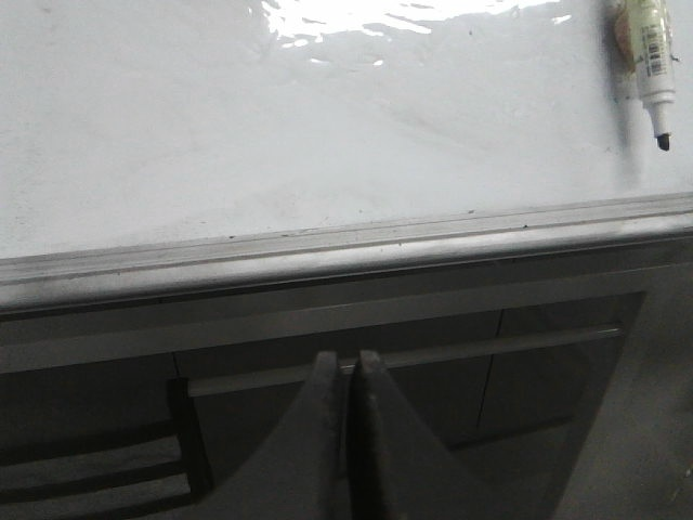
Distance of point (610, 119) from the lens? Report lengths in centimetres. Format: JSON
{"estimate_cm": 25.2}
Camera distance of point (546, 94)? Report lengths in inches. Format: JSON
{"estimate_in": 9.8}
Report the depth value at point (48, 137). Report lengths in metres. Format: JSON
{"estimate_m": 0.213}
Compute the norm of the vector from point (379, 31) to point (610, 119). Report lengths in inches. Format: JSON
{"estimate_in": 4.5}
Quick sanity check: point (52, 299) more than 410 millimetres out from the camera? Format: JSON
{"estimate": false}
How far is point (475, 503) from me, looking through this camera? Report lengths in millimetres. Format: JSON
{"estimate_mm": 64}
